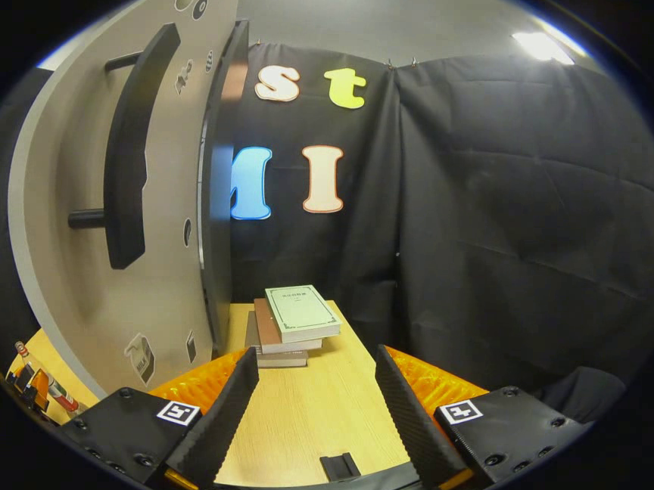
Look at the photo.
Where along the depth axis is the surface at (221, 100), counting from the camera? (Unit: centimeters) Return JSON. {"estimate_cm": 30.0}
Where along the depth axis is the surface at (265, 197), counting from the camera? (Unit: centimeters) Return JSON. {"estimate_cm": 76.3}
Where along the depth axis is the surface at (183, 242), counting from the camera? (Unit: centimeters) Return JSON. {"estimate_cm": 27.9}
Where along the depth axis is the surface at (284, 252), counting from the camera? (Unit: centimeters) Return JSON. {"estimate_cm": 82.4}
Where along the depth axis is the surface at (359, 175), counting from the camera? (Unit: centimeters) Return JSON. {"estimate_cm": 87.8}
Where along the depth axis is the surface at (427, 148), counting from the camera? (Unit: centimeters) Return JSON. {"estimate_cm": 76.5}
